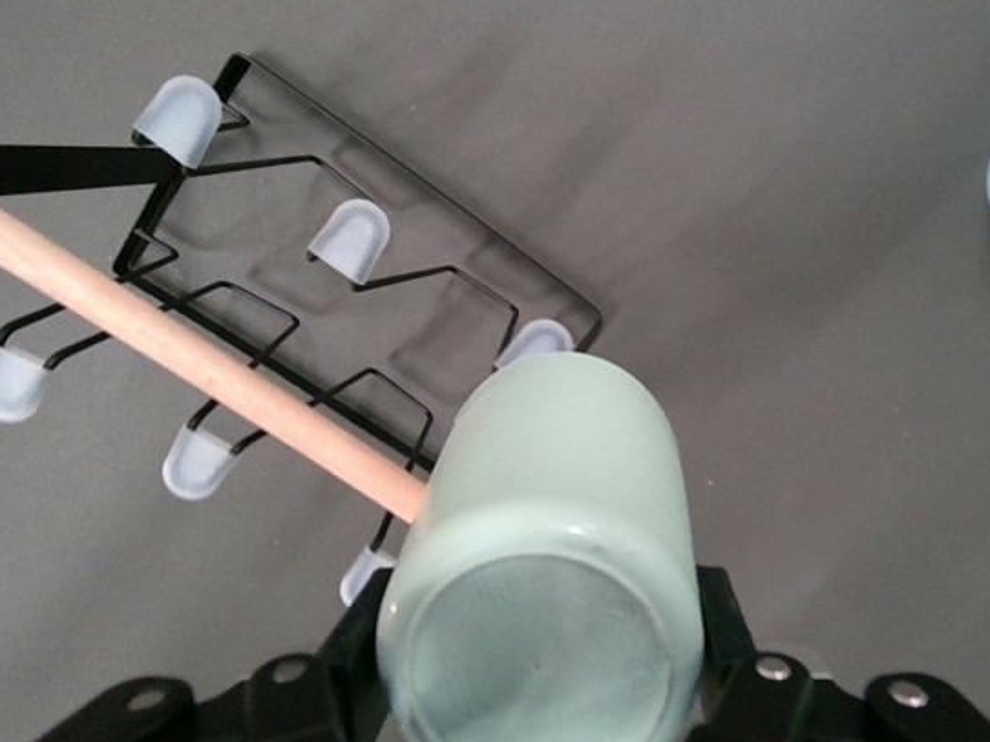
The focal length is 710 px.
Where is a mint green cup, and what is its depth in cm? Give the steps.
Pixel: (543, 627)
Endpoints: (386, 595), (693, 561)
Span in the image = sqrt((693 - 386)^2 + (595 - 561)^2) = 309 px
True span ≈ 5.3 cm
Depth = focal length * true span / span in the image = 710 * 5.3 / 309 = 12.2 cm
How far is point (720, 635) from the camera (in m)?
0.127
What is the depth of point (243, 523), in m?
0.412
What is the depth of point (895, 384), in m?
0.425
